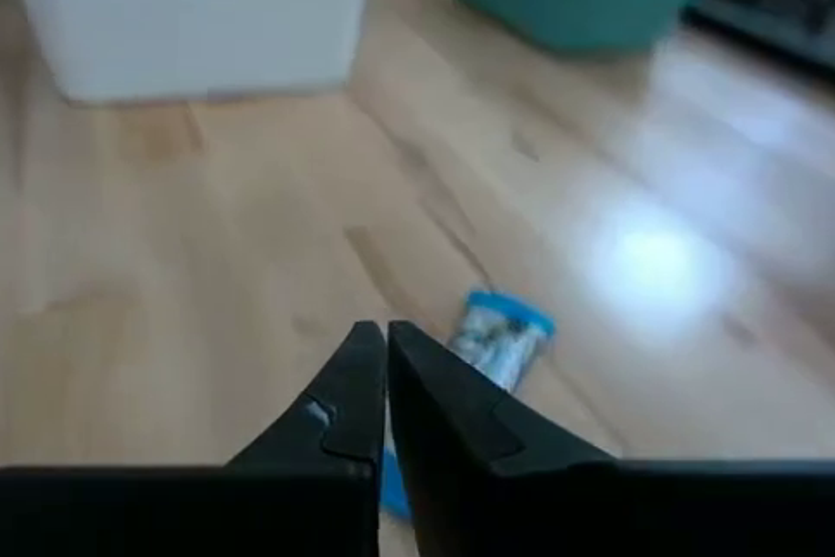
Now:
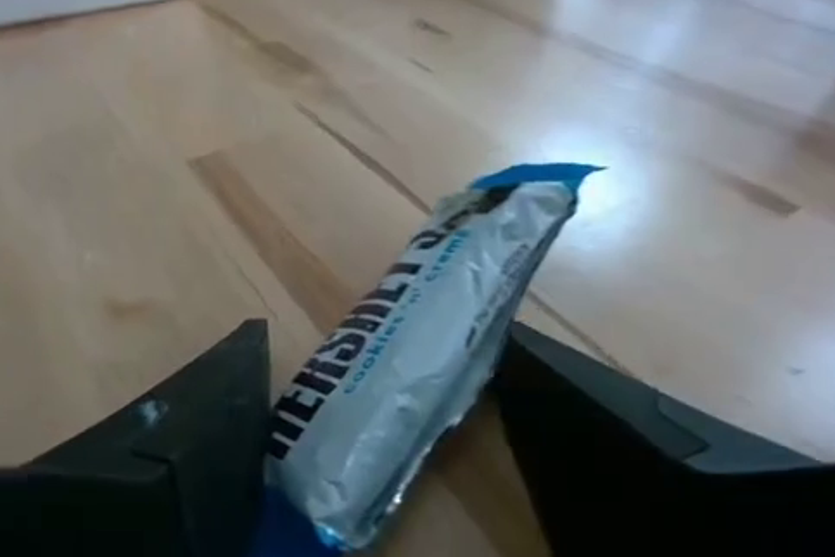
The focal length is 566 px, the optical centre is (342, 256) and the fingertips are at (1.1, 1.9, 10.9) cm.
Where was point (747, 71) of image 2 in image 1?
[771, 228]
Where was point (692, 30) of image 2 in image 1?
[746, 185]
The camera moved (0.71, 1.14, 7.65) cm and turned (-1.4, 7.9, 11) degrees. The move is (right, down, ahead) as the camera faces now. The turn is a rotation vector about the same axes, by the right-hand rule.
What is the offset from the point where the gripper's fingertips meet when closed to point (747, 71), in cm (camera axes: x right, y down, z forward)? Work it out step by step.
In image 1: (771, 228)
Lens distortion: small
Corrected for the turn = (771, 228) rotated by (1.4, -7.9, -11) degrees = (648, 150)
Parallax in x = 648 − 747 = -99 px
Pixels from centre = 648 − 342 = 306 px
Depth = (focal length × move right − pixels from centre × move ahead) ÷ parallax = (566 × 0.71 − 306 × 7.65) ÷ (-99) = (401.86 − 2340.9) ÷ (-99) = -1939.04 ÷ (-99) = 19.6 cm
Right of the camera ≈ 14.3 cm
Down from the camera ≈ -6.5 cm
From the fingertips = (right, down, depth) − fingertips = (14.3, -6.5, 19.6) − (1.1, 1.9, 10.9) = (13.2, -8.4, 8.7) cm
Between the fingers? no
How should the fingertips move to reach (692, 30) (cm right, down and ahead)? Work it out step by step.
In image 1: (746, 185)
Lens distortion: small
Corrected for the turn = (746, 185) rotated by (1.4, -7.9, -11) degrees = (620, 114)
Parallax in y = 114 − 30 = 84 px
Pixels from centre = 114 − 256 = -142 px
Depth = (focal length × move down − pixels from centre × move ahead) ÷ parallax = (566 × 1.14 − (-142) × 7.65) ÷ 84 = (645.24 − (-1086.3)) ÷ 84 = 1731.54 ÷ 84 = 20.6 cm
Right of the camera ≈ 12.9 cm
Down from the camera ≈ -8.4 cm
From the fingertips = (right, down, depth) − fingertips = (12.9, -8.4, 20.6) − (1.1, 1.9, 10.9) = (11.8, -10.3, 9.7) cm
Between the fingers? no
